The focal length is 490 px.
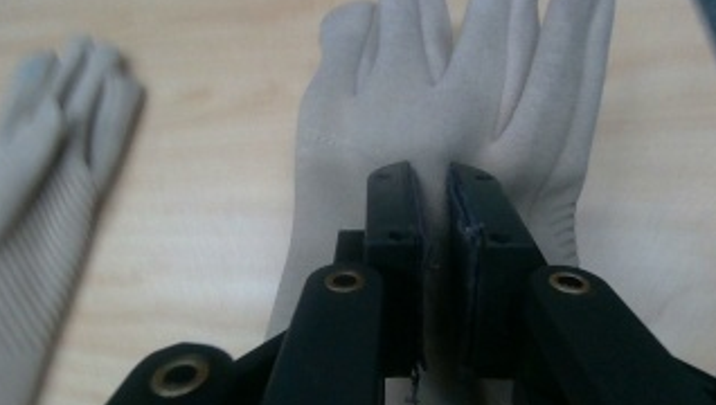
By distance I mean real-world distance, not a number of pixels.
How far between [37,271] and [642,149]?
23.8 centimetres

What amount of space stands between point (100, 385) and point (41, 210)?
0.077 meters

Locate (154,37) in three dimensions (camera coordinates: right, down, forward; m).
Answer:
(-0.112, -0.092, 0.271)

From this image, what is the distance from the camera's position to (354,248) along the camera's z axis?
0.079 m

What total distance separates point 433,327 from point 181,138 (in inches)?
6.91

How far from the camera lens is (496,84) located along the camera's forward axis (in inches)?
3.99

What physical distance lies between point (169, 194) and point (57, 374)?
7.6 cm

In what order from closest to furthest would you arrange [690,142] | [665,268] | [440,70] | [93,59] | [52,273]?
[440,70] → [665,268] → [690,142] → [52,273] → [93,59]

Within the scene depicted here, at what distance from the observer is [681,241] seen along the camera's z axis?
0.157 meters

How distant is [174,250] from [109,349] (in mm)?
41

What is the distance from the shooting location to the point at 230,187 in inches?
8.10

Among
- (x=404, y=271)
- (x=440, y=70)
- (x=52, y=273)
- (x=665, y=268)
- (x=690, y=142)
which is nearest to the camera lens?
(x=404, y=271)

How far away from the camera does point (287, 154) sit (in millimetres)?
209

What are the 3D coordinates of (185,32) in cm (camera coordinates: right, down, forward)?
(-9.4, -9.3, 26.7)

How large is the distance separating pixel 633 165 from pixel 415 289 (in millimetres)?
140

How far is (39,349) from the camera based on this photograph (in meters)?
0.183

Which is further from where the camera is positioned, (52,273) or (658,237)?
(52,273)

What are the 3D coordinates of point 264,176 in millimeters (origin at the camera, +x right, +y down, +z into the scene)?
(-39, -11, 206)

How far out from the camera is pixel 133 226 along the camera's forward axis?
0.205 meters

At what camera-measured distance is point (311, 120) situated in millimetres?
109

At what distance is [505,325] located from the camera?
2.79 inches

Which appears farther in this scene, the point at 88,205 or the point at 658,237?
the point at 88,205

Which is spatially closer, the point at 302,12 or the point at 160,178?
the point at 160,178
